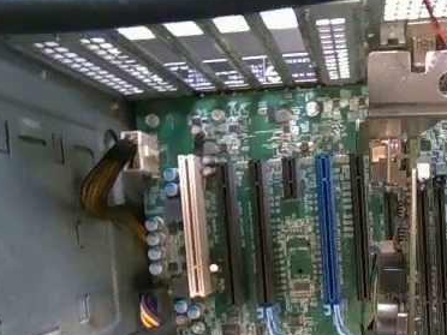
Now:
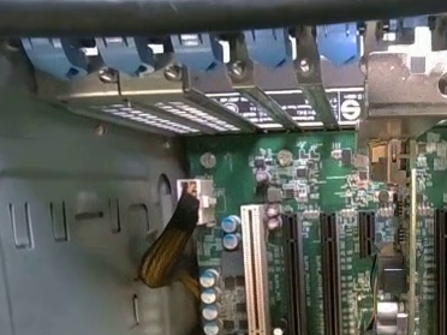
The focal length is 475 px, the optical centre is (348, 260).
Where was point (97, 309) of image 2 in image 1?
[39, 220]
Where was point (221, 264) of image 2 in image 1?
[165, 212]
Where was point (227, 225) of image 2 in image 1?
[168, 174]
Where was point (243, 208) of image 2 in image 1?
[180, 157]
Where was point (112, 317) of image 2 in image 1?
[54, 232]
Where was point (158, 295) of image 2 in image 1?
[102, 228]
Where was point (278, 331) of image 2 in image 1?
[213, 267]
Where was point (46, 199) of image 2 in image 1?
out of view
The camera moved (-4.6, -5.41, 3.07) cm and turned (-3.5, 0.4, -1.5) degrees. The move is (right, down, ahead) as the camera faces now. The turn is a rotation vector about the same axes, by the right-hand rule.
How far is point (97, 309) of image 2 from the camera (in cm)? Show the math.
In image 1: (39, 220)
Lens distortion: too large to triangulate
Estimated depth ≈ 18.1 cm
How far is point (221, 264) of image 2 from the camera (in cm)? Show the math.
In image 1: (165, 212)
Lens distortion: small
Corrected for the turn = (165, 212) rotated by (3.5, -0.4, 1.5) degrees = (161, 177)
Disparity in y = 177 - 264 = -87 px
Pixels from centre = 177 - 260 = -83 px
Depth = (focal length · move down - pixels from centre · move ahead) / disparity = (475 · (-5.41) - (-83) · 3.07) / (-87) = (-2569.75 - (-254.81)) / (-87) = -2314.94 / (-87) = 26.6 cm
